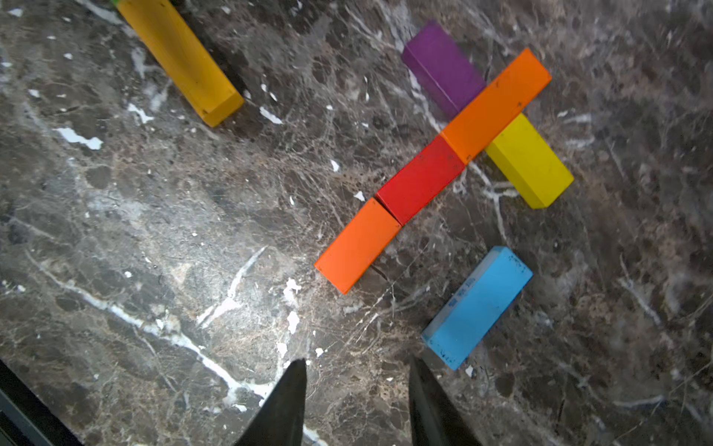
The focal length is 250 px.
[INFO] Euclidean distance to the purple block seen at column 443, row 69 from fingertips: 18.8 centimeters
[INFO] the blue block seen at column 479, row 307 left or right of hand: Right
[INFO] forward gap from the jaw tips along the gripper's pointing direction to the blue block seen at column 479, row 307: 7.3 centimeters
